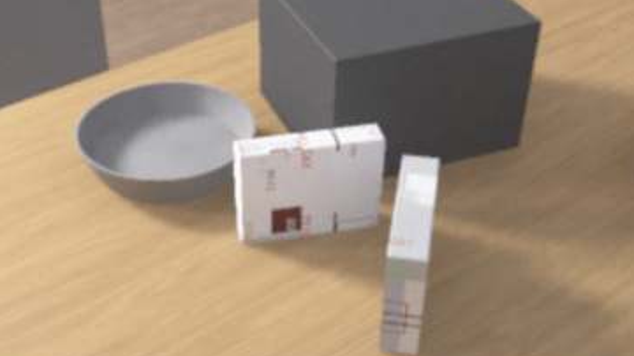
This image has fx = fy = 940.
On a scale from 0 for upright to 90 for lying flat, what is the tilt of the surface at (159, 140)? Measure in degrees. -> approx. 90 deg
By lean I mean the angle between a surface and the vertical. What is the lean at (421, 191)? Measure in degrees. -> approx. 90 deg
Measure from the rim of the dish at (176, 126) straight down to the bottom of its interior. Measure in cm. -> approx. 2.1cm
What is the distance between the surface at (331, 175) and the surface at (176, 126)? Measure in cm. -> approx. 15.9cm
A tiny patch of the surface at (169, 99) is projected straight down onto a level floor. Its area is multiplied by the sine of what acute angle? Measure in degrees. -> approx. 23 deg
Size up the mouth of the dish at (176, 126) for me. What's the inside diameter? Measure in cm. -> approx. 11.9cm
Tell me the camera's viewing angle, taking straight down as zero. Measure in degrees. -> approx. 54 deg
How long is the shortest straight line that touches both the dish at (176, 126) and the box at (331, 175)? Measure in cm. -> approx. 2.9cm
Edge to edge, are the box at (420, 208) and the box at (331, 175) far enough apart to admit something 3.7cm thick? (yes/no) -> no
